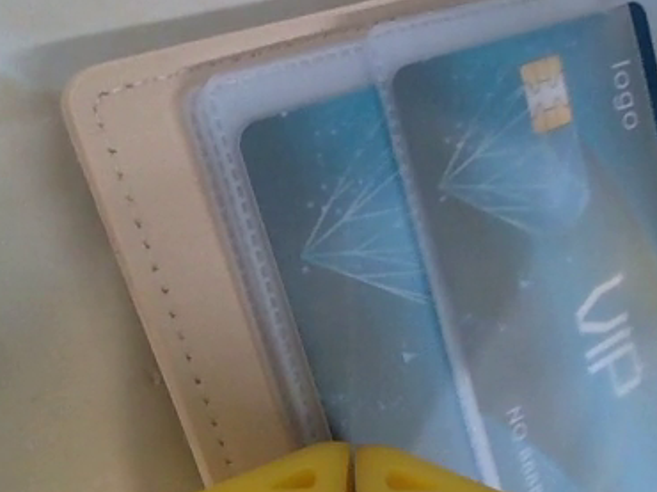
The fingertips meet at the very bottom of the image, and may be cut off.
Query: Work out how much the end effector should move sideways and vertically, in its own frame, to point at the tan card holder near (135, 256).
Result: It's 2.7 centimeters to the left and 3.0 centimeters up.
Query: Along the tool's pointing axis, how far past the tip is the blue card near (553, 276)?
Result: Roughly 3.0 centimeters ahead of the tips.
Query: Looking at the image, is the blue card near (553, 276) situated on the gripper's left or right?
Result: Right, that's it.
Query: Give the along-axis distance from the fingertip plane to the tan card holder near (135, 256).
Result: That'd be 0.8 centimeters.
